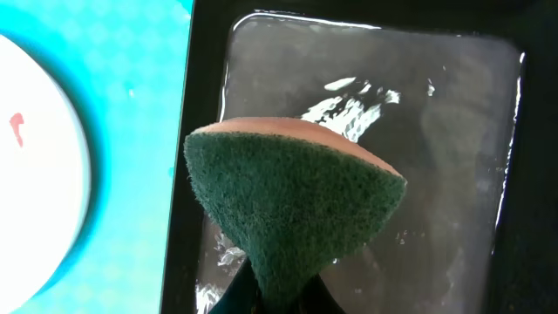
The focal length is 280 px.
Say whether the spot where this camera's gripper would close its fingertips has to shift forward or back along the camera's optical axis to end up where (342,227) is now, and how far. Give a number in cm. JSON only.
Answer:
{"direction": "back", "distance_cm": 2.8}

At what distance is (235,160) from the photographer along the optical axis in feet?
0.222

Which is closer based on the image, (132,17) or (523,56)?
(523,56)

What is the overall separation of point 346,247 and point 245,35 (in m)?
0.145

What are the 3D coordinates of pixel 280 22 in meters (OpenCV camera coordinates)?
(0.002, -0.080, 0.169)

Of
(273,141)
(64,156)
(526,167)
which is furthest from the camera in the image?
(64,156)

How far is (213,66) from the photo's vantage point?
0.160 m

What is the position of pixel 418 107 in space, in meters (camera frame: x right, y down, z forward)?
(0.084, -0.028, 0.166)

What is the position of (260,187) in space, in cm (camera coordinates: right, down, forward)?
(-0.4, 0.7, 6.6)

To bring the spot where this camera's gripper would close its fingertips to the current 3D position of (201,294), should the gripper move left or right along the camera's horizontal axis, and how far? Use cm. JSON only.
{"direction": "left", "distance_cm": 4.8}

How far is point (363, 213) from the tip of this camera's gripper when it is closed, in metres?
0.040

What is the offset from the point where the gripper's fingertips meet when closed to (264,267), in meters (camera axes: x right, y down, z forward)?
(-0.003, -0.008, -0.027)

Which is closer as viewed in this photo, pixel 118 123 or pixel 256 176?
pixel 256 176

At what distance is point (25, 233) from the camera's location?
0.184 metres

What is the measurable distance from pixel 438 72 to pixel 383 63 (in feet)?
0.106

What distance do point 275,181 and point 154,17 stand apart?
0.541 feet

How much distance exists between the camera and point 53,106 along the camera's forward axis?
175 mm

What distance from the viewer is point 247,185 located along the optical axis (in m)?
0.067

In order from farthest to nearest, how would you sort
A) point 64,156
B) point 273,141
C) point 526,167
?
point 64,156 → point 526,167 → point 273,141

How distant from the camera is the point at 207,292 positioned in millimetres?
181

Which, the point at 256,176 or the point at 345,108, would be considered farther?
the point at 345,108

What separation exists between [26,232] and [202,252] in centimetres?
11.7

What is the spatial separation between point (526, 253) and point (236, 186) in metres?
0.166

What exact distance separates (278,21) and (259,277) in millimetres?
150

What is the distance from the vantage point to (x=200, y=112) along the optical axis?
0.155 metres

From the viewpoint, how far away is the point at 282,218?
0.066 meters

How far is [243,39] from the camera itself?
0.563 feet
